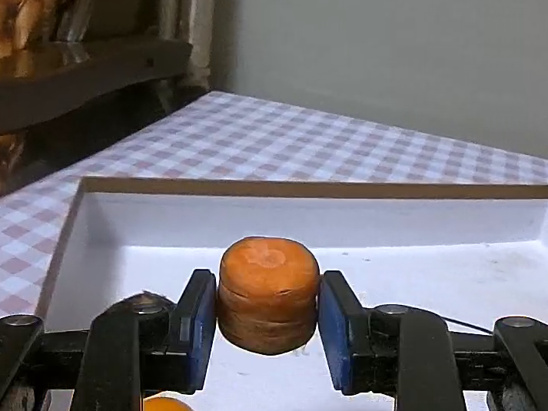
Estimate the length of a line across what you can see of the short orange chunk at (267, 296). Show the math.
True size ~ 3.1 cm
Edge pixels: (264, 355), (271, 238)
Size in the image = sqrt((271 - 264)**2 + (355 - 238)**2) = 117 px
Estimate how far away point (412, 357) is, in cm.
8.6
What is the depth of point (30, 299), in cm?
28.0
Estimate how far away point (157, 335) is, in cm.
10.6
